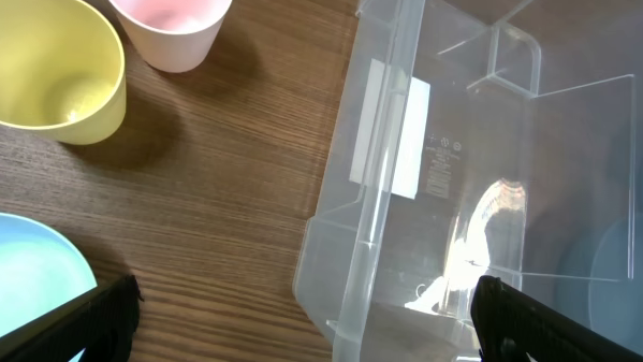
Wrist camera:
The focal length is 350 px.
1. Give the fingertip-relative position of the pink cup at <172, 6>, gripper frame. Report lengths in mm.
108 left, then 67 up, then 234 forward
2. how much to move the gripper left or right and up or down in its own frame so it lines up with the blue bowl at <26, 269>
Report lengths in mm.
184 left, then 86 down
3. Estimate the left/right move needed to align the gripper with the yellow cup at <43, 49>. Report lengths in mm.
165 left
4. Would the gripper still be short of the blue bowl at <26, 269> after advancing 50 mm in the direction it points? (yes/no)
Yes.
